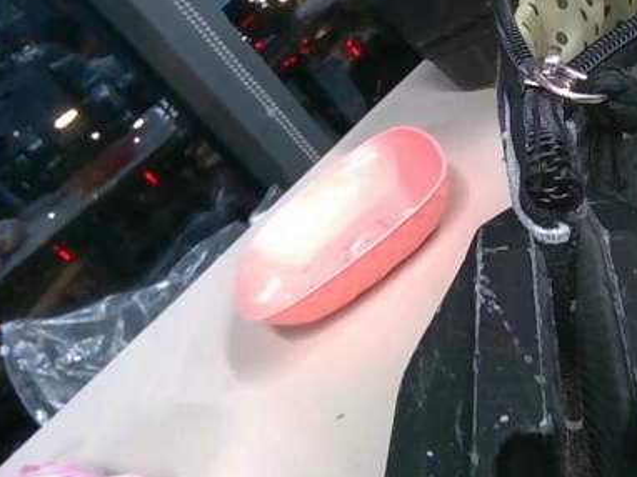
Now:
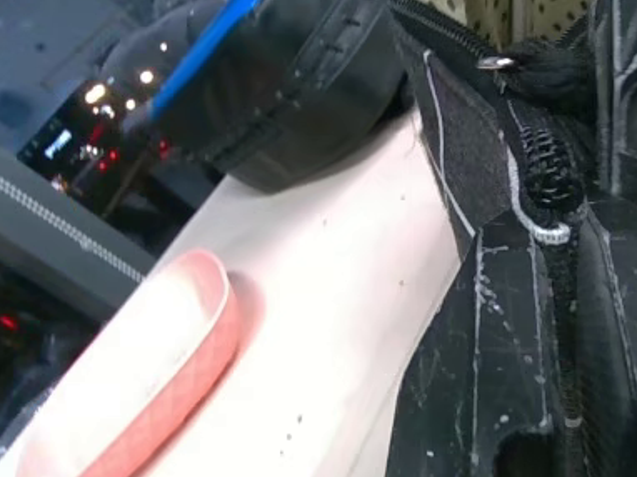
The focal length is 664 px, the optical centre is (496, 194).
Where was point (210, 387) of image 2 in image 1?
[416, 249]
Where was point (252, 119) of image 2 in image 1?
[477, 10]
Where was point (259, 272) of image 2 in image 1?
[459, 161]
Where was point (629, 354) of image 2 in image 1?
on the gripper
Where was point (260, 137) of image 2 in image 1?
[478, 30]
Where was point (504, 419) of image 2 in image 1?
on the gripper
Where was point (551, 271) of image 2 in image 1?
on the gripper
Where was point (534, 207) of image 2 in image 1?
on the gripper
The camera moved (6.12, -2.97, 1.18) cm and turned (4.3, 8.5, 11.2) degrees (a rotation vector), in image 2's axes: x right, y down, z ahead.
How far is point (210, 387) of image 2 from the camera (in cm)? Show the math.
Match in image 1: (416, 249)
Lens distortion: small
With the camera's turn undone = (416, 249) rotated by (-4.3, -8.5, -11.2) degrees = (331, 327)
Parallax in x = 331 − 210 = 121 px
Pixels from centre = 331 − 496 = -165 px
Depth = (focal length × move right − pixels from centre × move ahead) / parallax = (664 × 6.12 − (-165) × 1.18) / 121 = (4063.68 − (-194.7)) / 121 = 4258.38 / 121 = 35.2 cm
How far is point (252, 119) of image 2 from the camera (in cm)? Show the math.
Match in image 1: (477, 10)
Lens distortion: small
With the camera's turn undone = (477, 10) rotated by (-4.3, -8.5, -11.2) degrees = (348, 76)
Parallax in x = 348 − 252 = 96 px
Pixels from centre = 348 − 496 = -148 px
Depth = (focal length × move right − pixels from centre × move ahead) / parallax = (664 × 6.12 − (-148) × 1.18) / 96 = (4063.68 − (-174.64)) / 96 = 4238.32 / 96 = 44.1 cm
